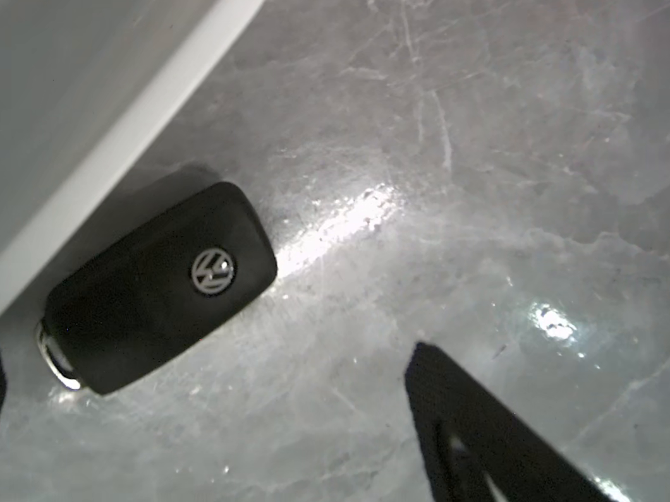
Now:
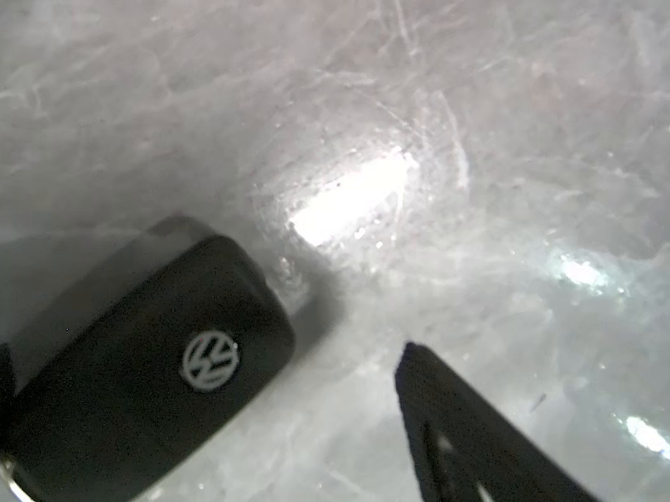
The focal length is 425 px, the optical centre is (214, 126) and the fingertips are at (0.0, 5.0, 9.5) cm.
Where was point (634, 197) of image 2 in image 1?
[578, 191]
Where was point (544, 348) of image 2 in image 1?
[505, 307]
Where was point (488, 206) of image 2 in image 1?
[465, 185]
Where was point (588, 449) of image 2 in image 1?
[538, 397]
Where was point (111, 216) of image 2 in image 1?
[183, 158]
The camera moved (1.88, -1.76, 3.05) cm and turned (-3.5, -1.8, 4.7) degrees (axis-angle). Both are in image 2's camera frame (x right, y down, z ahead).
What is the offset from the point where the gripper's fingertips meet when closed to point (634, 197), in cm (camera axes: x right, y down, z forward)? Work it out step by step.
Match in image 1: (578, 191)
Lens distortion: small
Without the rotation = (578, 191) rotated by (3.5, 1.8, -4.7) degrees = (603, 135)
Disparity in y = 135 - 197 = -62 px
Pixels from centre = 135 - 126 = 9 px
Depth = (focal length * move down - pixels from centre * move ahead) / disparity = (425 * (-1.76) - 9 * 3.05) / (-62) = (-748 - 27.45) / (-62) = -775.45 / (-62) = 12.5 cm
Right of the camera = (x - centre x) * depth / focal length = (634 - 214) * 12.5 / 425 = 12.4 cm
Down from the camera = (y - centre y) * depth / focal length = (197 - 126) * 12.5 / 425 = 2.1 cm
From the fingertips = (right, down, depth) - fingertips = (12.4, 2.1, 12.5) - (0.0, 5.0, 9.5) = (12.4, -2.9, 3.0) cm
Between the fingers? no
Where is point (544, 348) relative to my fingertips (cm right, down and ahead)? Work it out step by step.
Match in image 1: (505, 307)
Lens distortion: small
Without the rotation = (505, 307) rotated by (3.5, 1.8, -4.7) degrees = (531, 256)
Disparity in y = 256 - 348 = -92 px
Pixels from centre = 256 - 126 = 130 px
Depth = (focal length * move down - pixels from centre * move ahead) / disparity = (425 * (-1.76) - 130 * 3.05) / (-92) = (-748 - 396.5) / (-92) = -1144.5 / (-92) = 12.4 cm
Right of the camera: about 9.7 cm
Down from the camera: about 6.1 cm
From the fingertips = (right, down, depth) - fingertips = (9.7, 6.1, 12.4) - (0.0, 5.0, 9.5) = (9.7, 1.1, 2.9) cm
Between the fingers? no
